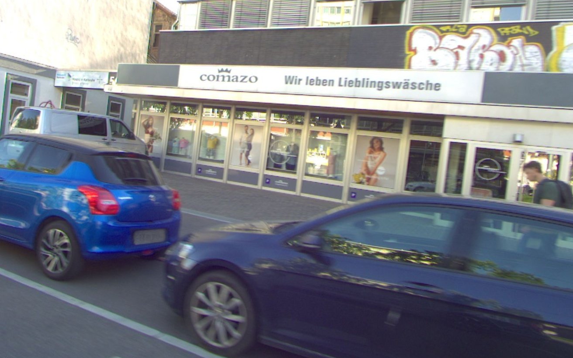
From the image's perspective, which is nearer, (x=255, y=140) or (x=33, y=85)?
(x=255, y=140)

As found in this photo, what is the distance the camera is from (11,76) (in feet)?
56.0

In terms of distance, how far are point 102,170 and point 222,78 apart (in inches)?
389

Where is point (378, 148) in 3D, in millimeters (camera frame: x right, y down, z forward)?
(2766, -893, 13500)

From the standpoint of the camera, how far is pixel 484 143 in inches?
440

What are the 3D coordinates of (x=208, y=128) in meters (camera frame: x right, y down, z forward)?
(-3.01, -1.87, 16.33)

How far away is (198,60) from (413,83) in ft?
24.5

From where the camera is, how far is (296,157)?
48.0 feet

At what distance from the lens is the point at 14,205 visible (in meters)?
4.64

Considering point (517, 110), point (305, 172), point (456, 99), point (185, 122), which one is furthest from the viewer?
point (185, 122)

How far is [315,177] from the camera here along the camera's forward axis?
14726 millimetres

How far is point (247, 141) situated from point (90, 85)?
8.31m

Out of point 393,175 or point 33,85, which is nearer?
point 393,175

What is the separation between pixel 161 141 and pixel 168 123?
2.72ft

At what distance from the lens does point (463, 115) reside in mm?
11117

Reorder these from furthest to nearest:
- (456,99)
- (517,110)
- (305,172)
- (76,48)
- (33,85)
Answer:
(76,48) → (33,85) → (305,172) → (456,99) → (517,110)

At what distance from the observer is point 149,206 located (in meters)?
4.93

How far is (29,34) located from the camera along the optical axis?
17.6 metres

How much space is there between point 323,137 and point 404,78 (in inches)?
141

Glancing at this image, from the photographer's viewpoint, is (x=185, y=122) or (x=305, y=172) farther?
(x=185, y=122)

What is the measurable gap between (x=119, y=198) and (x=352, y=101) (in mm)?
8743

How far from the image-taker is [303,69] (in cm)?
1292

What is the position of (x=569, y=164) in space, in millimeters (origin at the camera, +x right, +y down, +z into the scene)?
(6343, -332, 10509)
